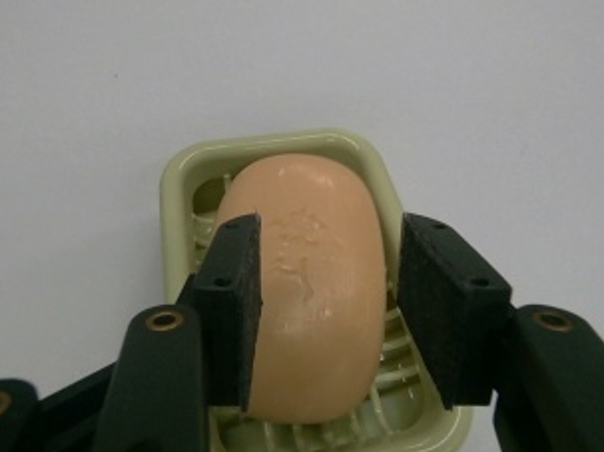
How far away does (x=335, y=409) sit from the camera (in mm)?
120

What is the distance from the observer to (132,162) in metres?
0.195

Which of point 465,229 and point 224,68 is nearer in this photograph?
point 465,229

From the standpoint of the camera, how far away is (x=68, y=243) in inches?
6.75

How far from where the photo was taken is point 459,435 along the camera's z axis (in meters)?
0.120

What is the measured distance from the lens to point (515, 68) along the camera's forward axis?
25.0 centimetres

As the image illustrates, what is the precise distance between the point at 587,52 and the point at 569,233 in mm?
137

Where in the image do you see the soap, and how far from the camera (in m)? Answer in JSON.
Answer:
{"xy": [307, 285], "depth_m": 0.103}

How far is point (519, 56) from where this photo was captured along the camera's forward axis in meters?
0.256

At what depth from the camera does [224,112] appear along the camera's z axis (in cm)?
21.5

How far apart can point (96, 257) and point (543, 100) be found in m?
0.238

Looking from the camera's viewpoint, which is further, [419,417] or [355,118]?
[355,118]

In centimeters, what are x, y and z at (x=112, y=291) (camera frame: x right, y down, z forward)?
(-7.3, 2.5, 16.3)

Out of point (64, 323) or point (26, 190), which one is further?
point (26, 190)

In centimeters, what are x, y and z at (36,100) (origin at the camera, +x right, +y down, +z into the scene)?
(-13.2, -6.3, 20.9)

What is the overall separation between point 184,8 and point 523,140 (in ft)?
0.669

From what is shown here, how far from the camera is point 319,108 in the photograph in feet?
0.726

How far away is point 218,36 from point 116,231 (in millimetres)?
132
